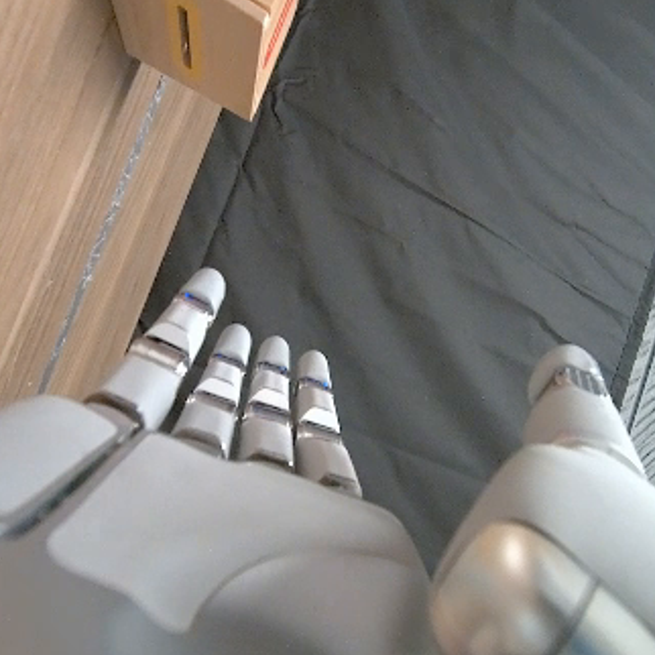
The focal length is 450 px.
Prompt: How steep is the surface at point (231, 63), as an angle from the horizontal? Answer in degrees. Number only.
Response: 88

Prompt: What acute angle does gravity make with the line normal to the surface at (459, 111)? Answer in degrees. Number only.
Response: 89

